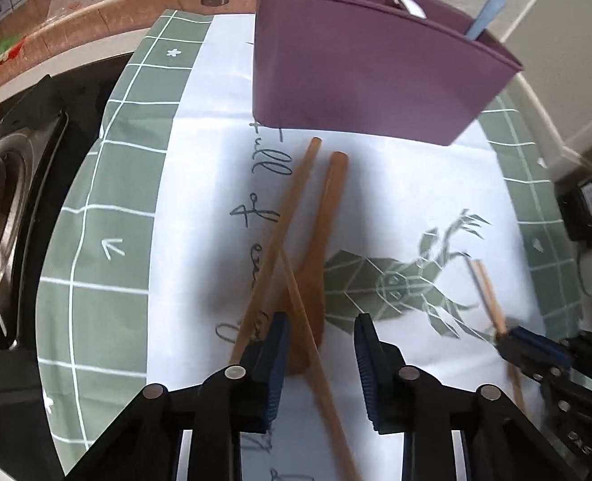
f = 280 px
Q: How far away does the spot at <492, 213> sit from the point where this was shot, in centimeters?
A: 19.7 cm
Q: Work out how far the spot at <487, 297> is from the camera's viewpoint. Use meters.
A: 0.169 m
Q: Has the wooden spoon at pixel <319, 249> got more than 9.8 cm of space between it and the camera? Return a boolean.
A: true
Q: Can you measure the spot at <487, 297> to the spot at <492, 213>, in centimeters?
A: 7.9 cm
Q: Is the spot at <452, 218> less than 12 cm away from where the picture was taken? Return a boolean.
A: false
